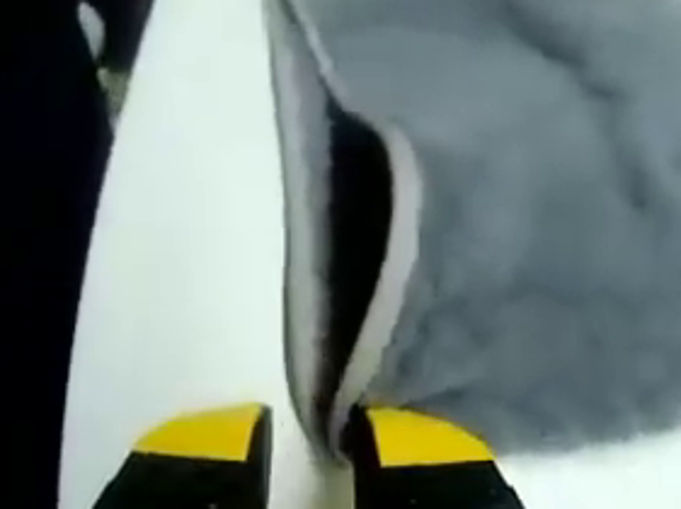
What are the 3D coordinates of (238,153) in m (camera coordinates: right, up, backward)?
(-0.039, 0.038, -0.190)

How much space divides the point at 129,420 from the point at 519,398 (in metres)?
0.109

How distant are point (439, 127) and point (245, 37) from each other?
0.112 m

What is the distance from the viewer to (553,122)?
21.2 centimetres

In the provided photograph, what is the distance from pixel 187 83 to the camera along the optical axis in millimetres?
213

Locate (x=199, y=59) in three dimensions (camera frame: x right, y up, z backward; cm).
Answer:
(-6.7, 9.2, -22.6)

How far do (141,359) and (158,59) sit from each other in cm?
15.4

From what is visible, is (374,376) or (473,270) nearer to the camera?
(374,376)

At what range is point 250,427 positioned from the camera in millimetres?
98

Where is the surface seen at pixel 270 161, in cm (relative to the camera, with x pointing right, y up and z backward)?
(-2.6, 3.5, -19.0)

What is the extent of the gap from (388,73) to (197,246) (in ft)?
0.381

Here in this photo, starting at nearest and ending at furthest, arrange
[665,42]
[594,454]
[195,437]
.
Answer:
[195,437]
[594,454]
[665,42]

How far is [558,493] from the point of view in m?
0.125

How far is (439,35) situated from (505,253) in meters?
0.128

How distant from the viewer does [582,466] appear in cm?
13.0

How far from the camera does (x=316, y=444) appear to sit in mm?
130

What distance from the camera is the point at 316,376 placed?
138 millimetres

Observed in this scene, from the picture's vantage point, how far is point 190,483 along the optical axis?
7.8cm

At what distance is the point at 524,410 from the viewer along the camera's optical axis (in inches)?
5.50

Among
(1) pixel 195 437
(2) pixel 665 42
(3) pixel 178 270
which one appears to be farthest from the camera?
(2) pixel 665 42

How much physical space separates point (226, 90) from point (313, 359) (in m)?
0.130

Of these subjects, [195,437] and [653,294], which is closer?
[195,437]

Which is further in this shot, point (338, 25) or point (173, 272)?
point (338, 25)
